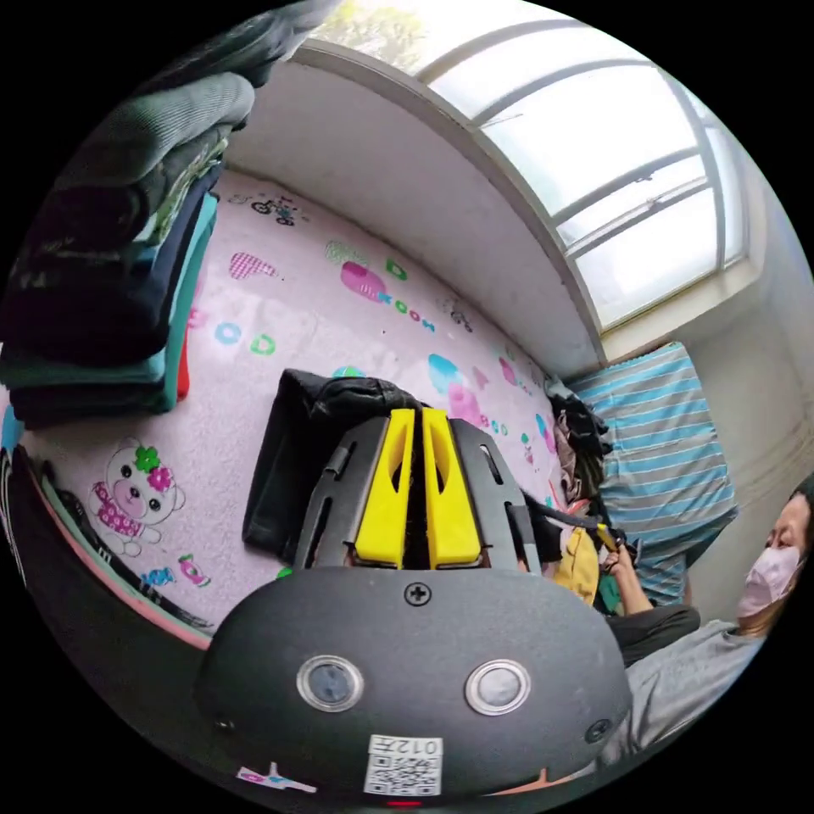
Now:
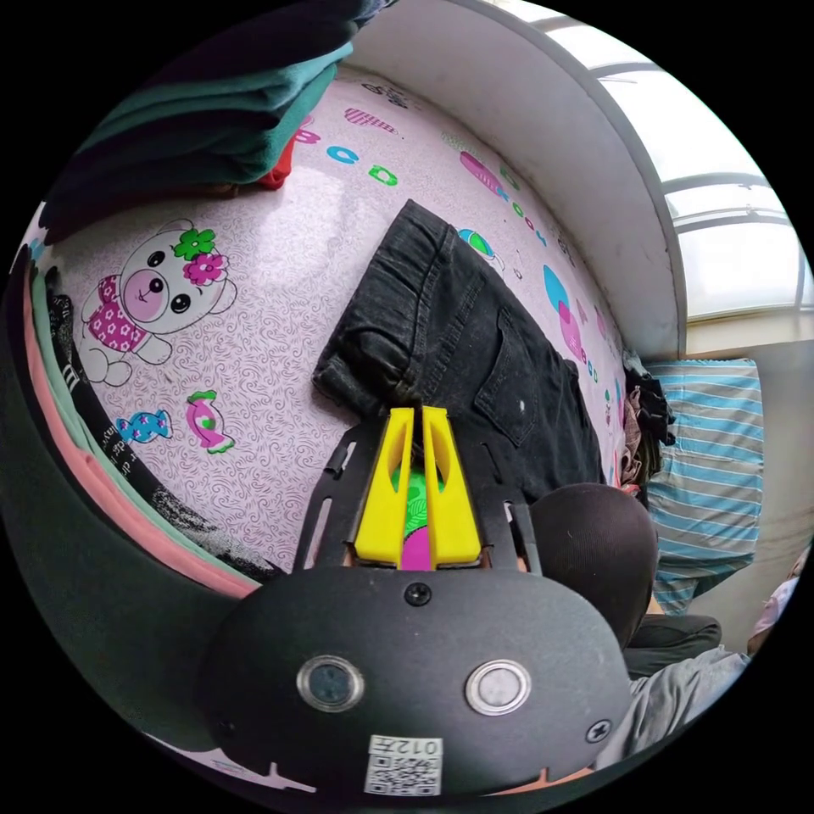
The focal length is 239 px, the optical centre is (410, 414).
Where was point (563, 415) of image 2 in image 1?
hidden
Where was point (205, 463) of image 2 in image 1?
[198, 592]
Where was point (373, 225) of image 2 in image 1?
[257, 410]
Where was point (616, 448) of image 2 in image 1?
[550, 476]
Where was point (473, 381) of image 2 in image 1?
hidden
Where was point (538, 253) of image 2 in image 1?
[423, 346]
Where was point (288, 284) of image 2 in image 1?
[212, 480]
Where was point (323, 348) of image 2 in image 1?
[244, 514]
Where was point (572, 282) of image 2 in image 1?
[468, 351]
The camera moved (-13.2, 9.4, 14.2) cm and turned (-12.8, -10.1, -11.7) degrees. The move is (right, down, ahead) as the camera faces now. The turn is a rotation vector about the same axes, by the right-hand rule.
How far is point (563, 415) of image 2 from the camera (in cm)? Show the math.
Match in image 1: hidden, so can't triangulate
Depth ≈ 45.2 cm
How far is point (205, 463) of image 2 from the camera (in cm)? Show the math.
Match in image 1: (198, 592)
Lens distortion: too large to triangulate
Depth ≈ 14.1 cm
